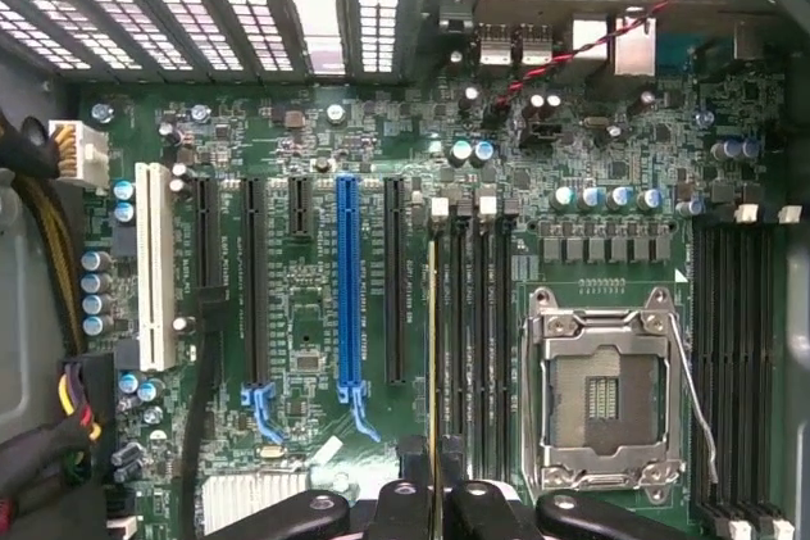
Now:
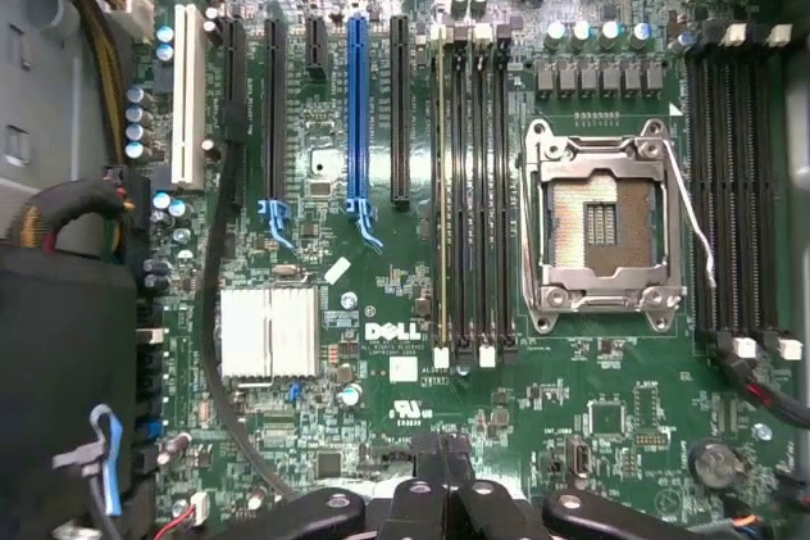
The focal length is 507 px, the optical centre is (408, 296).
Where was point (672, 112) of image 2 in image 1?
[677, 278]
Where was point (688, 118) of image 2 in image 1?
[693, 285]
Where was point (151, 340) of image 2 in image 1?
[125, 536]
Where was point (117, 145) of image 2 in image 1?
[72, 319]
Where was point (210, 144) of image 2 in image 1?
[182, 322]
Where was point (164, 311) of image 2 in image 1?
[137, 497]
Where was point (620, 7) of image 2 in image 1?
[629, 163]
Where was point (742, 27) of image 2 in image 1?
[754, 207]
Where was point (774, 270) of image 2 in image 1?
[769, 441]
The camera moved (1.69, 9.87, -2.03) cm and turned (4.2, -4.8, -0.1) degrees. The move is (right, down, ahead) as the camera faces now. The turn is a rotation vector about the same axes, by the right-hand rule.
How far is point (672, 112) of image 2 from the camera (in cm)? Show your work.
Match in image 1: (677, 278)
Lens distortion: small
Without the rotation = (677, 278) rotated by (-4.2, 4.8, 0.1) degrees = (734, 316)
Shift in y = 316 - 112 = 204 px
Pixels from centre = 316 - 296 = 20 px
Depth = (focal length * move down - pixels from centre * move ahead) / shift = (507 * 9.87 - 20 * (-2.03)) / 204 = (5004.09 - (-40.6)) / 204 = 5044.69 / 204 = 24.7 cm
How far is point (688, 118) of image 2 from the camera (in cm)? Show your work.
Match in image 1: (693, 285)
Lens distortion: small
Without the rotation = (693, 285) rotated by (-4.2, 4.8, 0.1) degrees = (752, 323)
Shift in y = 323 - 118 = 205 px
Pixels from centre = 323 - 296 = 27 px
Depth = (focal length * move down - pixels from centre * move ahead) / shift = (507 * 9.87 - 27 * (-2.03)) / 205 = (5004.09 - (-54.81)) / 205 = 5058.9 / 205 = 24.7 cm
